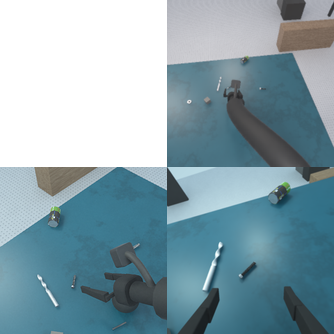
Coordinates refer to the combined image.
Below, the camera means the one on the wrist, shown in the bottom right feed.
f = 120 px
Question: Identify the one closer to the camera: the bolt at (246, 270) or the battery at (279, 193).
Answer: the bolt

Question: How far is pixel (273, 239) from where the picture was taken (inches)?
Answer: 9.6 inches

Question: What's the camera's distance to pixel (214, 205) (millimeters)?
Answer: 2130 millimeters

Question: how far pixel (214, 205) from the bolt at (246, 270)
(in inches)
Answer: 86.8 inches

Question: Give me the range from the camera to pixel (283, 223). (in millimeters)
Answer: 266 millimeters

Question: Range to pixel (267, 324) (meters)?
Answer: 0.156 meters

